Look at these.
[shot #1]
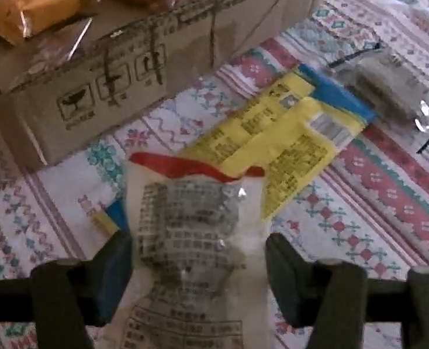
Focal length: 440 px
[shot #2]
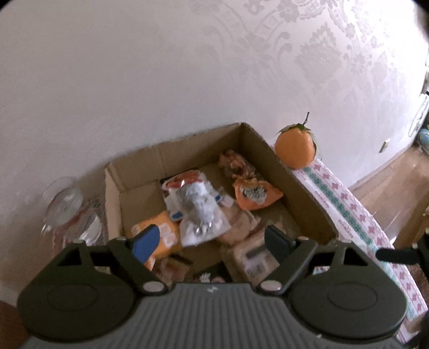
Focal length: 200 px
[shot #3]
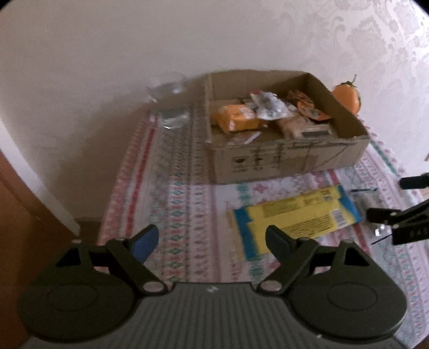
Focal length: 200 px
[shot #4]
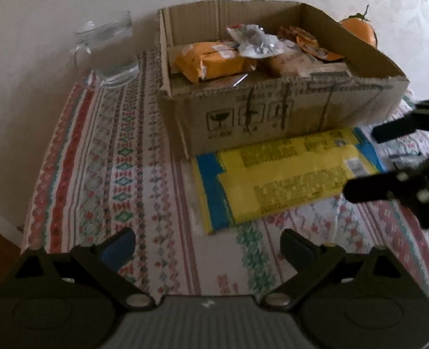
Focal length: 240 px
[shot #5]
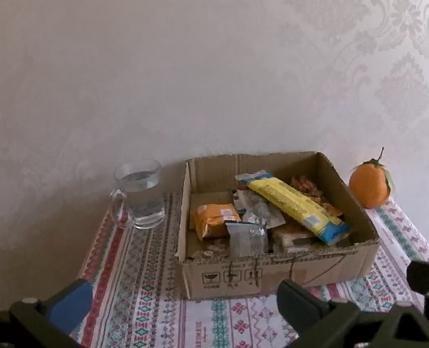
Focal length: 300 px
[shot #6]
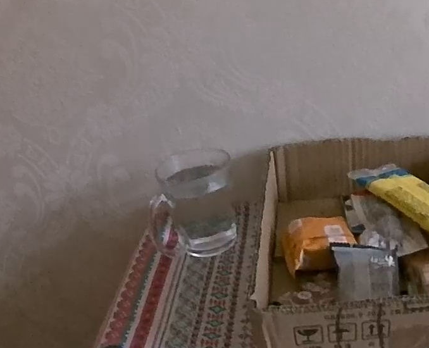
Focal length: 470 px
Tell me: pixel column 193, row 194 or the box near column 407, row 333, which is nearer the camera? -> The box near column 407, row 333 is closer.
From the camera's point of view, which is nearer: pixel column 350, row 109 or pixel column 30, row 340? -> Should be pixel column 350, row 109.
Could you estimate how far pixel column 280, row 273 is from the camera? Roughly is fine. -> Roughly 43 centimeters from the viewpoint.
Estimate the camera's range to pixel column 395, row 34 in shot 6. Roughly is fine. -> 46 centimeters from the camera.
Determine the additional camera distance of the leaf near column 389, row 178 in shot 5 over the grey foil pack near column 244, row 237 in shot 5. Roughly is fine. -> That's about 10 centimeters.
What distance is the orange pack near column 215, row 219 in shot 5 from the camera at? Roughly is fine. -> Around 42 centimeters.
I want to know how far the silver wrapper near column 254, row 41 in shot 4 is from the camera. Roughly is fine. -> It's about 24 centimeters away.
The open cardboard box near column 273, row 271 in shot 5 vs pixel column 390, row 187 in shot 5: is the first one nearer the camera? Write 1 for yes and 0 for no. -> 1
